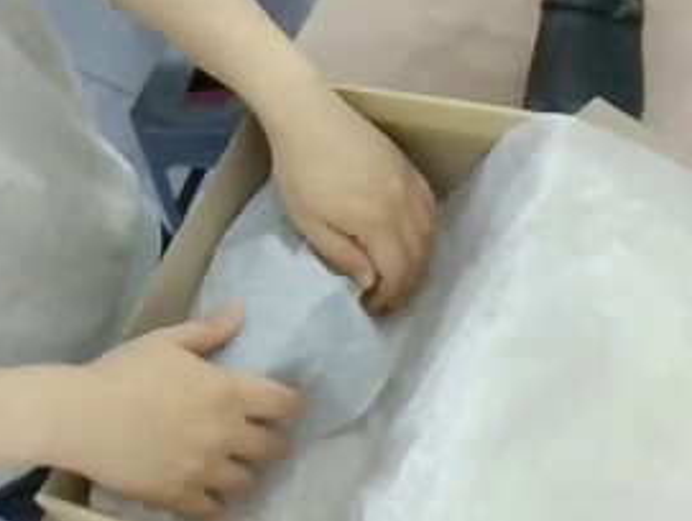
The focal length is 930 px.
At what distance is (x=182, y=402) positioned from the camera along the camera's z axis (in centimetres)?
48.1

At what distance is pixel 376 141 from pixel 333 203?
0.055 m

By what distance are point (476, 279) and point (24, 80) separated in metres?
0.333

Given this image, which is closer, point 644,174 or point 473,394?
point 473,394

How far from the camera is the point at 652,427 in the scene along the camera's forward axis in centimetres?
50.2

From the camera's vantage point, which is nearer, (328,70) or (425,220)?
(425,220)

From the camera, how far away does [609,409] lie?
19.47 inches

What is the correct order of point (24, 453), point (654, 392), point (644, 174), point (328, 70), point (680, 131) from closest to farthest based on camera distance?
point (24, 453), point (654, 392), point (644, 174), point (680, 131), point (328, 70)

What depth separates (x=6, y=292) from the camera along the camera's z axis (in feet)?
2.030

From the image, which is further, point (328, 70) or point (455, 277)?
point (328, 70)

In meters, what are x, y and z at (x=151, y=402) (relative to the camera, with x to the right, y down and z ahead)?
(-0.102, 0.073, 0.477)

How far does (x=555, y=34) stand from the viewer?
27.72 inches

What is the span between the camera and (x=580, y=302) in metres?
0.517

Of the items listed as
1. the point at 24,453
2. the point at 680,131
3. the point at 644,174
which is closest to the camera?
the point at 24,453

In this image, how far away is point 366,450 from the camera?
59.2 centimetres

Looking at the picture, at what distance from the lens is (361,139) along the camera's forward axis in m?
0.586

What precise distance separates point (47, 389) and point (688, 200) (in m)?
0.403

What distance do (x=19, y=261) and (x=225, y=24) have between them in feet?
0.711

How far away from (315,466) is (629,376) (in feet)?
0.697

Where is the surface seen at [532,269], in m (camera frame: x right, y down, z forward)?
(0.104, 0.003, 0.515)

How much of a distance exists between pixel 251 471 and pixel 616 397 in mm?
211

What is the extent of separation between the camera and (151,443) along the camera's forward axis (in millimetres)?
474

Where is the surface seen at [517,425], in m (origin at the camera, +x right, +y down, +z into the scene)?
(0.089, 0.084, 0.471)
